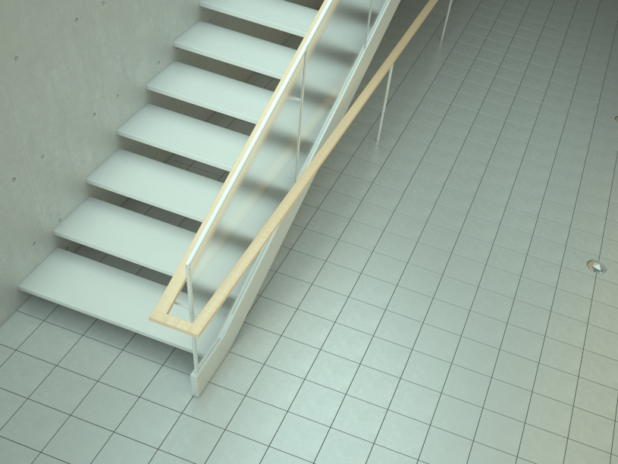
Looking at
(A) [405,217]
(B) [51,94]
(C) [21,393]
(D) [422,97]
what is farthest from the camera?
(D) [422,97]

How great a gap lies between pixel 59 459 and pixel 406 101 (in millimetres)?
5605

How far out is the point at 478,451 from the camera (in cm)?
423

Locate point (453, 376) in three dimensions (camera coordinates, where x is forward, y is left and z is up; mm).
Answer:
(4758, -1096, -1060)

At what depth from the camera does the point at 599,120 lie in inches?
319

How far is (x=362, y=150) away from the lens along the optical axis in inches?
278

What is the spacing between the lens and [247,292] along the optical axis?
4.80 metres

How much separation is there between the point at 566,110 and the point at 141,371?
19.9 ft

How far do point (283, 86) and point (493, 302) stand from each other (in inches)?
96.4

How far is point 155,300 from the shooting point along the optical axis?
191 inches

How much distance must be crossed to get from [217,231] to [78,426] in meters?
1.58

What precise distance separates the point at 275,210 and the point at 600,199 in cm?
386

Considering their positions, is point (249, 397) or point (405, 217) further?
point (405, 217)

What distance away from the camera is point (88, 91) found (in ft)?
17.1

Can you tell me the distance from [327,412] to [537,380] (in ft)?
5.54

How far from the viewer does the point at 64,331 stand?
15.6 ft

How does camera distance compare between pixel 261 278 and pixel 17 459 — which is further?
pixel 261 278

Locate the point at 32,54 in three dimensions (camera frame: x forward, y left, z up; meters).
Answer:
(4.59, 1.72, 1.05)

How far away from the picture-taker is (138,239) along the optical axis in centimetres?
513

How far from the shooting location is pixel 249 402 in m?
4.39

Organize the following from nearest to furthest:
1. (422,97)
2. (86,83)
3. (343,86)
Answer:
(86,83), (343,86), (422,97)

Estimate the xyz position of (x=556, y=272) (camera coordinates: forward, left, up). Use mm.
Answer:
(5844, -2222, -349)

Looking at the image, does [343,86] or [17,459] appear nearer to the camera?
[17,459]
